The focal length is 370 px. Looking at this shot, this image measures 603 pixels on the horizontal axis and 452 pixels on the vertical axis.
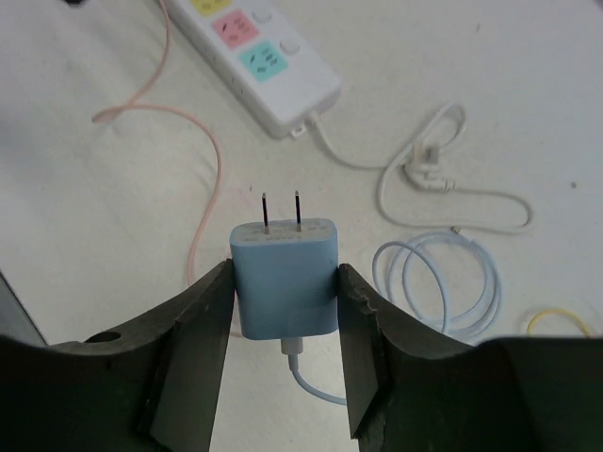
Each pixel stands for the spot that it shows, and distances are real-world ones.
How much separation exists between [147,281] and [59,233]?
3.27 inches

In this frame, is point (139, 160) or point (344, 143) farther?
point (344, 143)

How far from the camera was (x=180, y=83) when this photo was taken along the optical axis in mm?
350

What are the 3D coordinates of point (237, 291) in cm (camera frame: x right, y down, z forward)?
(-2.5, 2.3, 14.2)

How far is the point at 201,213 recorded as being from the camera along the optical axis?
0.322m

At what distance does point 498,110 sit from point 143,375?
17.20 inches

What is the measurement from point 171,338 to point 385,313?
5.2 centimetres

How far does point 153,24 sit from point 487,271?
40.4 centimetres

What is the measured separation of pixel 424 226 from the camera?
34.7 centimetres

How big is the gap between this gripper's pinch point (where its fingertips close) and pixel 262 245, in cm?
2.0

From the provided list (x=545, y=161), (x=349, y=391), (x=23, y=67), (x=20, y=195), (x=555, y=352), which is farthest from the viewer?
(x=545, y=161)

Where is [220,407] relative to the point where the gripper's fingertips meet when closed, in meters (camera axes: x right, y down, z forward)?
(-0.057, 0.120, 0.136)

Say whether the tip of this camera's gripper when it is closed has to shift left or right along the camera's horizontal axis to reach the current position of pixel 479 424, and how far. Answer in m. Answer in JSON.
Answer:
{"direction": "right", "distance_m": 0.025}

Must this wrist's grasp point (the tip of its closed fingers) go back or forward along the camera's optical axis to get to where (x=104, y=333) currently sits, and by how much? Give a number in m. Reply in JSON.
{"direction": "back", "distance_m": 0.069}

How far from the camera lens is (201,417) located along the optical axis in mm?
98

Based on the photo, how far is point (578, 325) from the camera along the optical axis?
34.5 centimetres

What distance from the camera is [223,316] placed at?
0.409 feet

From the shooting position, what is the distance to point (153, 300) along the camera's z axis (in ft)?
0.979

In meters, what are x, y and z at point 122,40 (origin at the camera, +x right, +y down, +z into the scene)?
(-0.173, -0.185, 0.353)

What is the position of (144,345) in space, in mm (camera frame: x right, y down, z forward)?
(-29, 21, 69)

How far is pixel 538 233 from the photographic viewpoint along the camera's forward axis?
364mm

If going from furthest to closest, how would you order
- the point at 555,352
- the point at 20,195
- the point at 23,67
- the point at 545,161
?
the point at 545,161 → the point at 23,67 → the point at 20,195 → the point at 555,352

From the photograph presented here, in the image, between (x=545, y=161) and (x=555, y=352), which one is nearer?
(x=555, y=352)

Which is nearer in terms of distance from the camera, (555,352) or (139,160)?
(555,352)

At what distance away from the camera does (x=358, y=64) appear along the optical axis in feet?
1.258

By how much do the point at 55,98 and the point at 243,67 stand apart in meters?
0.173

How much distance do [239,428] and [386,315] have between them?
0.243 m
